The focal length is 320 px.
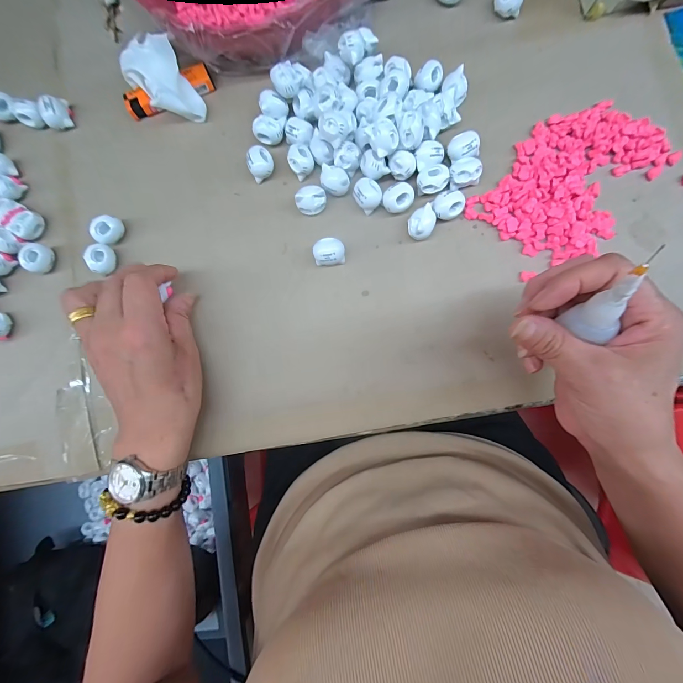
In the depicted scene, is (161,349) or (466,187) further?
(466,187)

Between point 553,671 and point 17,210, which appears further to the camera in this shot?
point 17,210

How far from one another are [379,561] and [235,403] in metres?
0.163

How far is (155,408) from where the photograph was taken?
0.220 metres

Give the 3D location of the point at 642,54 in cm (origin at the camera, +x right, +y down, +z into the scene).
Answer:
(26.2, -25.0, 27.6)

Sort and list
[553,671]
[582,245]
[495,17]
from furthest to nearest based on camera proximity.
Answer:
[495,17]
[582,245]
[553,671]

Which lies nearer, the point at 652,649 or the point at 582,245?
the point at 652,649

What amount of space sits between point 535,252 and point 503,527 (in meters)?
0.219

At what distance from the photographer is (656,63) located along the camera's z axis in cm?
27.4

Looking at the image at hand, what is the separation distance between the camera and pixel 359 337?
27.2 cm

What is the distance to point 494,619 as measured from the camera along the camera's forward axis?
185 millimetres

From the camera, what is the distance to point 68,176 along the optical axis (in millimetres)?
307

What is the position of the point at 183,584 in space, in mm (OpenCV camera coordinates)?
(-130, 199, 260)

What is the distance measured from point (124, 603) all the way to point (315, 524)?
0.152m

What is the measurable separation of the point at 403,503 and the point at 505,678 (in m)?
0.124

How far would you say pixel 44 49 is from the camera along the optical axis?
0.322 m

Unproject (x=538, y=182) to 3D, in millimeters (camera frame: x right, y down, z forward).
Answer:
(161, -130, 259)

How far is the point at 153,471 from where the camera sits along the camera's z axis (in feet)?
0.733

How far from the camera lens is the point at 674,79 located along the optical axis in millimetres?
271

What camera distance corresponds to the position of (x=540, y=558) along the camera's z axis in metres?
0.216

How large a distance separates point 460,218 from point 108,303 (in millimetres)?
279

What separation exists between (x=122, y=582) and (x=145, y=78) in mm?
407

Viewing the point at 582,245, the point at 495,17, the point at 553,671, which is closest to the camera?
the point at 553,671
